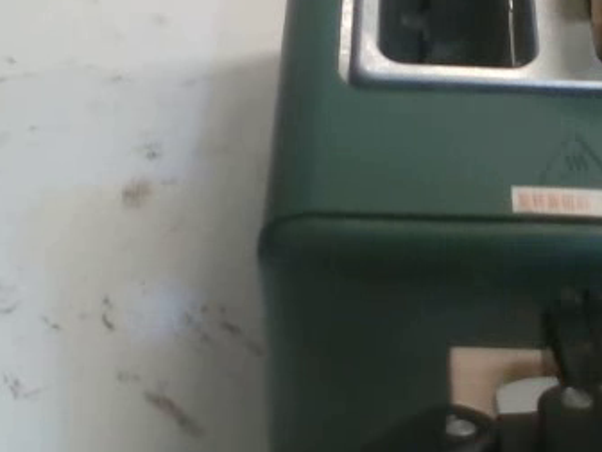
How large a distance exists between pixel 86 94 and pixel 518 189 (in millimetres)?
270

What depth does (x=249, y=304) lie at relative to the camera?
380mm

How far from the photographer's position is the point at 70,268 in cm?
39.1

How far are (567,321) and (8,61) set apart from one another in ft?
1.103

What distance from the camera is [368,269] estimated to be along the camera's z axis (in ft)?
0.685

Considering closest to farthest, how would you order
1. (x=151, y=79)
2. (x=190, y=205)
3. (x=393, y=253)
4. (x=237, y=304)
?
(x=393, y=253) < (x=237, y=304) < (x=190, y=205) < (x=151, y=79)

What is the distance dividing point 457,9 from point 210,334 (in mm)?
140

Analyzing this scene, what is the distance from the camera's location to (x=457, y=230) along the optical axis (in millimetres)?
205

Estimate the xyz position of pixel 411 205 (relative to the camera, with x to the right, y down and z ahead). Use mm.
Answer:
(21, -4, 207)

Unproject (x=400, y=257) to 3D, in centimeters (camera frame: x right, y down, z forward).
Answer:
(1.9, 0.6, 20.7)

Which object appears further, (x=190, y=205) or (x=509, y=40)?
(x=190, y=205)

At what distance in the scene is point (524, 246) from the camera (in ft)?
0.671

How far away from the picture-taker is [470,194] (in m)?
0.208

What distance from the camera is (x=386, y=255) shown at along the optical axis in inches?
8.14

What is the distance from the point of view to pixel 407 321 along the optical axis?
0.222 m

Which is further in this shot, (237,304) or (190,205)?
(190,205)

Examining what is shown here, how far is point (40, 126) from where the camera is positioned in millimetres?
432

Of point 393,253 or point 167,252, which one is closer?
point 393,253

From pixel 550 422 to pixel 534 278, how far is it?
0.263 ft

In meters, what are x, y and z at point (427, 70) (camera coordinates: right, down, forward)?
(0.027, -0.033, 0.227)

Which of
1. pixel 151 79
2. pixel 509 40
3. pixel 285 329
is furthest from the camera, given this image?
pixel 151 79

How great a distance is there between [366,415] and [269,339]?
35 mm

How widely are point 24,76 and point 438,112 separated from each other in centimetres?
26.9
